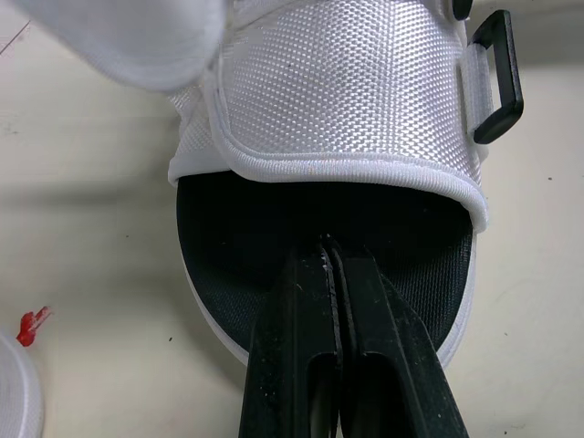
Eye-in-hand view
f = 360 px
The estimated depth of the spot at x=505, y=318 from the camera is ninety-nine millimetres.
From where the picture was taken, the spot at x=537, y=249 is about one hundred ten millimetres away.
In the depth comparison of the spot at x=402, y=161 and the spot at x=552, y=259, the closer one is the spot at x=402, y=161.
